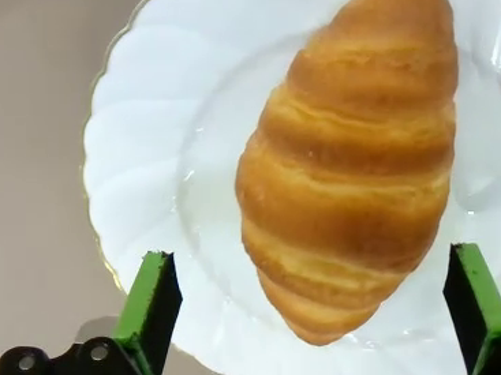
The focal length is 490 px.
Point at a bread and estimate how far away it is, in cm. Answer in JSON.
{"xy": [344, 171], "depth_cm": 13.6}
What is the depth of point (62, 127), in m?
0.199
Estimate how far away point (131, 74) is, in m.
0.171
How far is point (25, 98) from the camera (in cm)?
19.7
